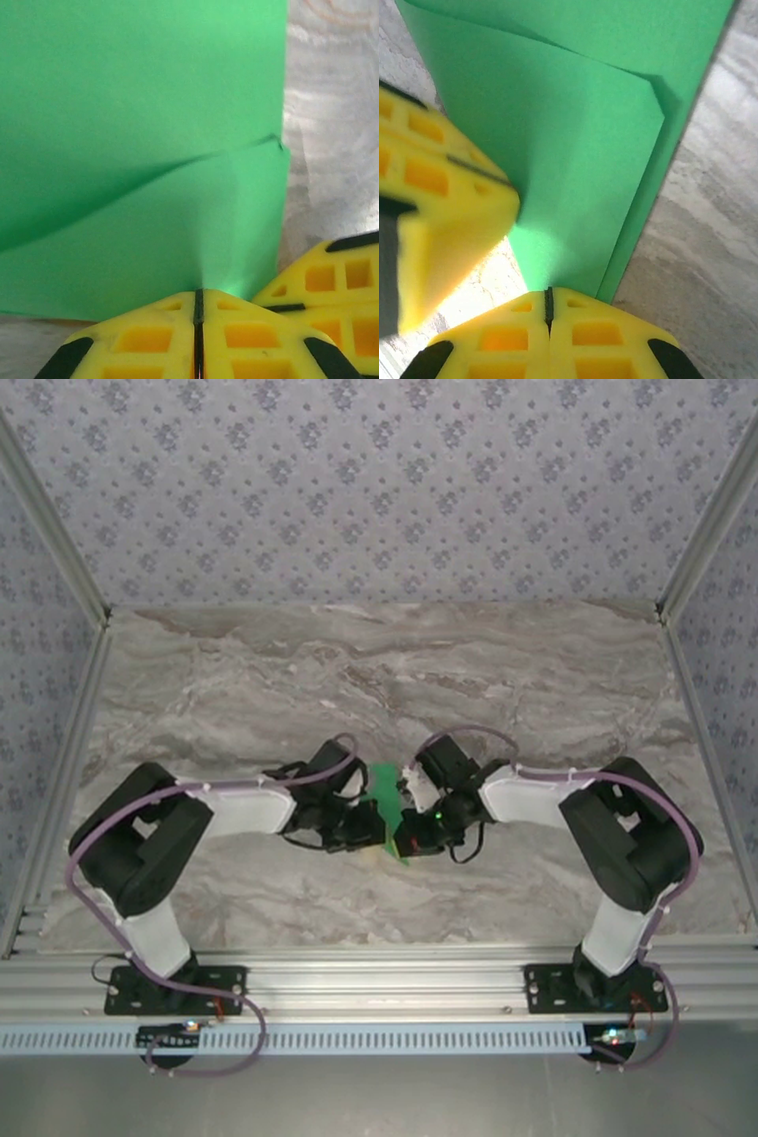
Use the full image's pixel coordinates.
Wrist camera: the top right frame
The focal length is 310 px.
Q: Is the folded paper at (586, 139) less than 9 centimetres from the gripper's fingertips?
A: Yep.
